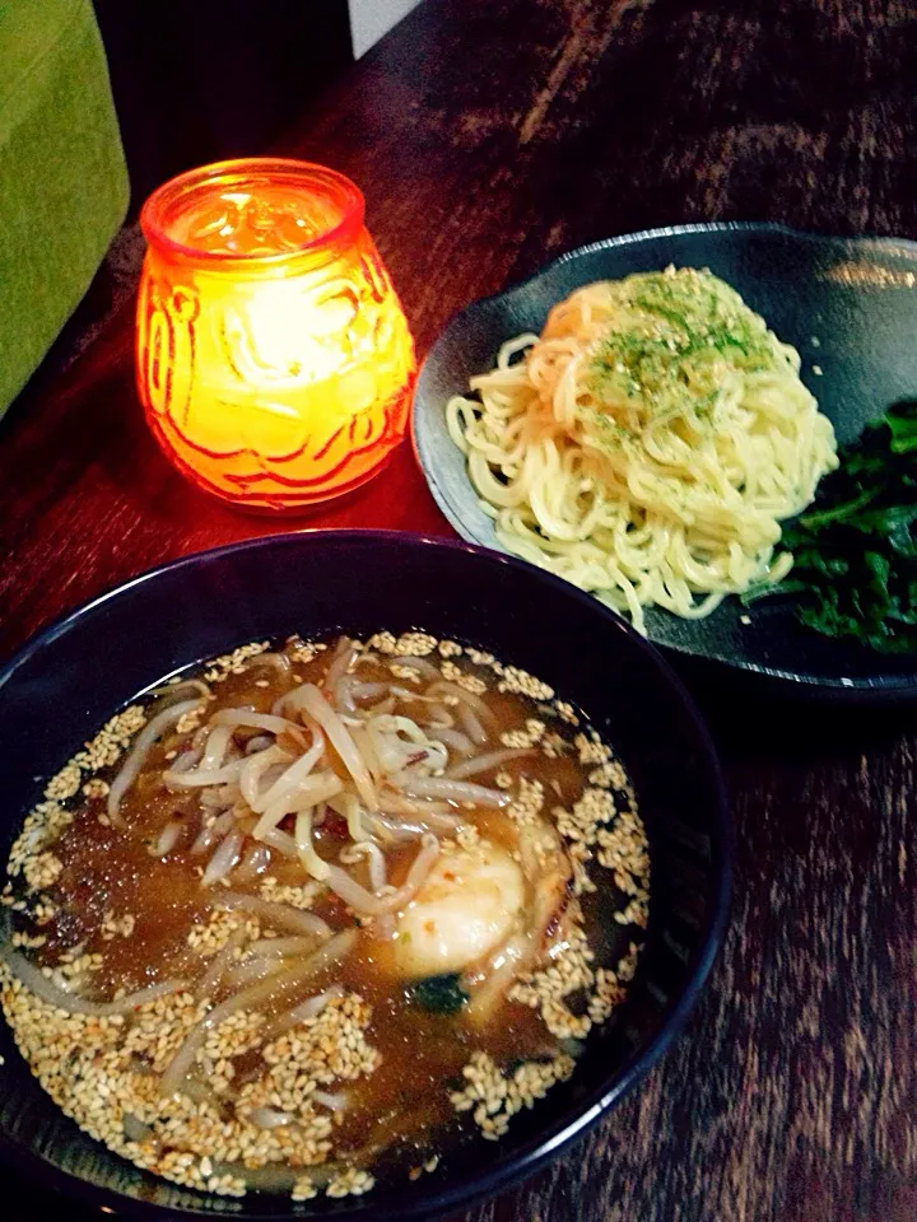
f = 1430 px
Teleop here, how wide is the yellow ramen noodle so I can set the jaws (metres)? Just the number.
0.132
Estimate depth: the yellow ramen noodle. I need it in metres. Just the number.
0.481
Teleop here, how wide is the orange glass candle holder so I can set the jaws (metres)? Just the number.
0.083
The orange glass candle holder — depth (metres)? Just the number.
0.432
